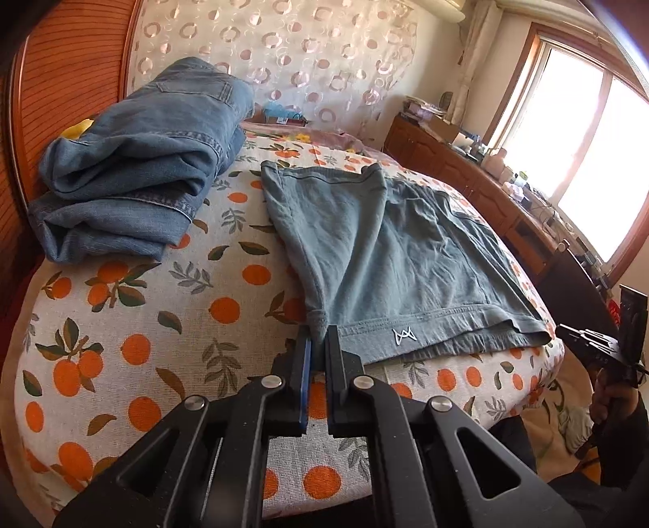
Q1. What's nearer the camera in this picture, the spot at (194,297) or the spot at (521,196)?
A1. The spot at (194,297)

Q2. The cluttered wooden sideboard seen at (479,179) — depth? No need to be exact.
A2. Roughly 130 centimetres

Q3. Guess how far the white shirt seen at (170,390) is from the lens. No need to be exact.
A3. There isn't a white shirt in this view.

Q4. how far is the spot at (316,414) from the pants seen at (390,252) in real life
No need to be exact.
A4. Roughly 16 centimetres

